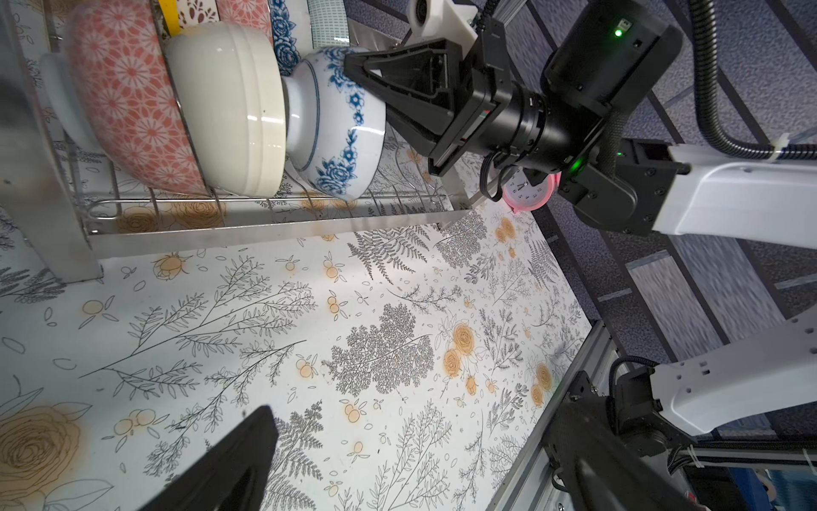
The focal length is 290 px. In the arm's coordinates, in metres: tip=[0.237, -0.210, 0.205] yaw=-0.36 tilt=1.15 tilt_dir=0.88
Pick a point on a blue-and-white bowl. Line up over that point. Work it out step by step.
Blue-and-white bowl: pixel (335, 133)
Where the gripper would land: (270, 438)
Gap right in the image ≈ -0.032 m, ignoring height (the point only appears right of the landing spot because of the viewpoint)
Gap up in the image ≈ 0.164 m
Image right, in the arm's axes = (cos(yaw), sin(yaw)) = (cos(-0.36), sin(-0.36)) = (0.936, -0.352)
Image up, in the arm's axes = (-sin(yaw), cos(yaw)) = (0.352, 0.936)
Move = gap right × image right + gap up × image up = -0.032 × (0.936, -0.352) + 0.164 × (0.352, 0.936) = (0.028, 0.165) m
Target = tip + move = (0.237, -0.210) + (0.028, 0.165) = (0.265, -0.045) m
Distance to move = √(0.028² + 0.165²) = 0.167 m
Already lined up (within 0.02 m)? 0.167 ≥ 0.02, so no
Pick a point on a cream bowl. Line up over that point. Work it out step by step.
Cream bowl: pixel (229, 110)
Where the gripper would land: (270, 438)
Gap right in the image ≈ -0.092 m
Gap up in the image ≈ 0.153 m
Image right, in the arm's axes = (cos(yaw), sin(yaw)) = (cos(-0.36), sin(-0.36)) = (0.936, -0.352)
Image up, in the arm's axes = (-sin(yaw), cos(yaw)) = (0.352, 0.936)
Move = gap right × image right + gap up × image up = -0.092 × (0.936, -0.352) + 0.153 × (0.352, 0.936) = (-0.032, 0.176) m
Target = tip + move = (0.237, -0.210) + (-0.032, 0.176) = (0.205, -0.034) m
Distance to move = √((-0.032)² + 0.176²) = 0.179 m
Already lined up (within 0.02 m)? 0.179 ≥ 0.02, so no
